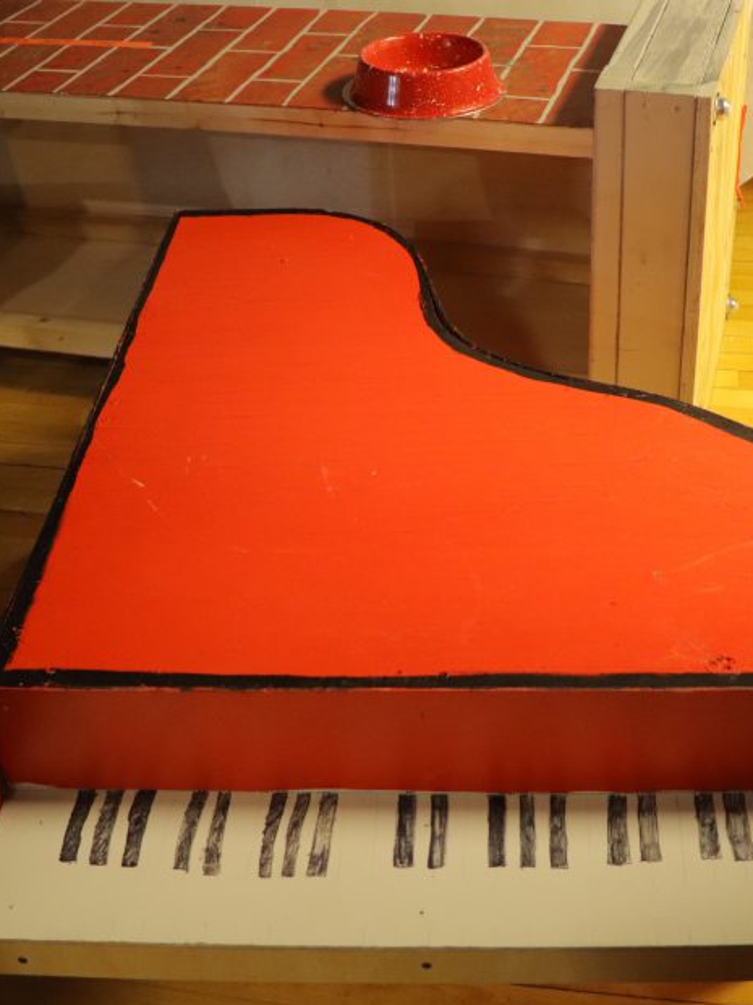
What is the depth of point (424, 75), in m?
2.207
